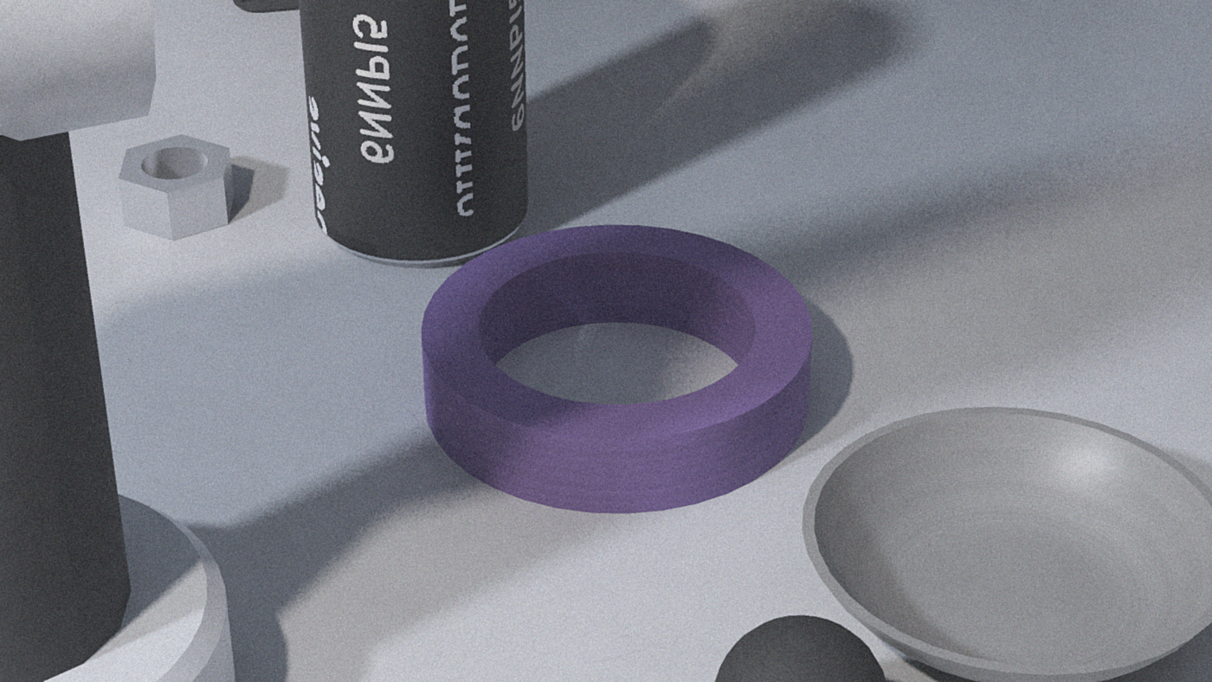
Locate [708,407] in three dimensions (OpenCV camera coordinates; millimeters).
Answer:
(27, 17, 654)

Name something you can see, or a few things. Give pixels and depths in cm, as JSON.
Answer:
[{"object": "bowl", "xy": [1015, 544], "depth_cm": 63.8}]

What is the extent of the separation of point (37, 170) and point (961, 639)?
251 millimetres

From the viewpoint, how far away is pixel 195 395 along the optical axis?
0.70 meters

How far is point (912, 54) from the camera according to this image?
0.87 metres

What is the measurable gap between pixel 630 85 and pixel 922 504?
10.09 inches

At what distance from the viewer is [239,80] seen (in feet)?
2.81

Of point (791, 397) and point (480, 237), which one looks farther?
point (480, 237)

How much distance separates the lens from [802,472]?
0.67m

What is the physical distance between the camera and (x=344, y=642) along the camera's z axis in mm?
613

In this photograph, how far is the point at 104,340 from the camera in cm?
72.4

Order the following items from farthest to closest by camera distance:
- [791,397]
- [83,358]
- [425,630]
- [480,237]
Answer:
[480,237] > [791,397] > [425,630] > [83,358]

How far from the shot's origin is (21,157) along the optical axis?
0.49 m

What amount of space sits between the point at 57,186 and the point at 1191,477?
0.965 ft

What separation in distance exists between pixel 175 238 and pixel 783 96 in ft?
0.70

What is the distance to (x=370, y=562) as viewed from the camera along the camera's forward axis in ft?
2.10

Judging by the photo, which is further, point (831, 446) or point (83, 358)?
point (831, 446)

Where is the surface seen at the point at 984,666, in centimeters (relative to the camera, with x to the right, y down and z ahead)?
(8.6, 7.4, 57.0)
